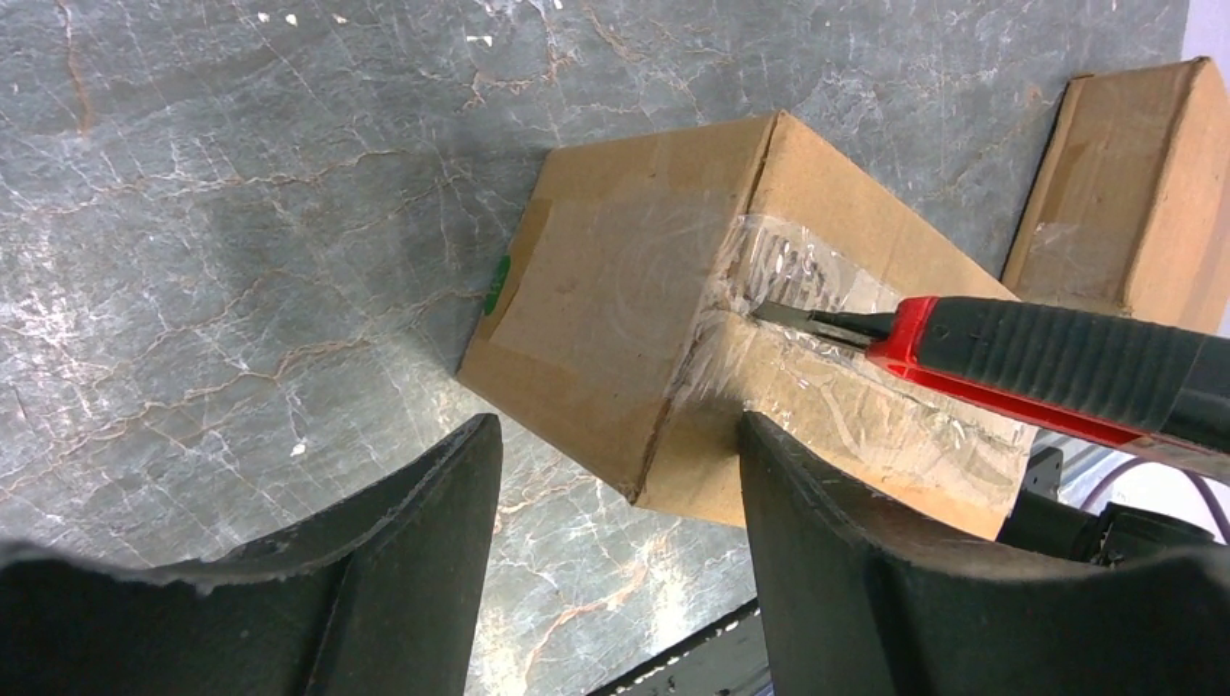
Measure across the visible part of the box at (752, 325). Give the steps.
Actual size ~ 20.3 cm
Edges: (518, 233), (1032, 436)
Size in pixels = sqrt((1032 - 518)**2 + (436 - 233)**2) = 553 px
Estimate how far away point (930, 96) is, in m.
0.357
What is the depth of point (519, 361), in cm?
19.8
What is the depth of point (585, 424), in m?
0.161
